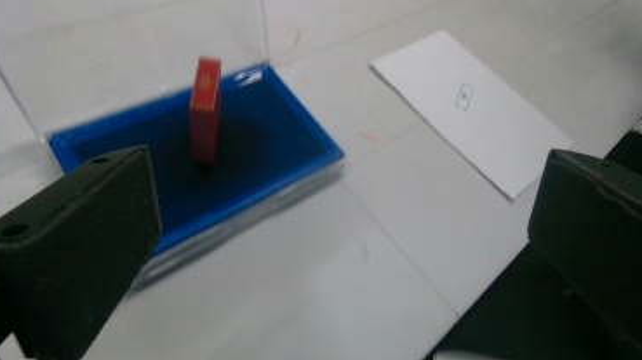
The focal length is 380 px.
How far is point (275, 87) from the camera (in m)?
0.24
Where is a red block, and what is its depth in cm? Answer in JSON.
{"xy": [206, 86], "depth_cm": 17.0}
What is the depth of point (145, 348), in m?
0.16
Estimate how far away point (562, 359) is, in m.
0.21
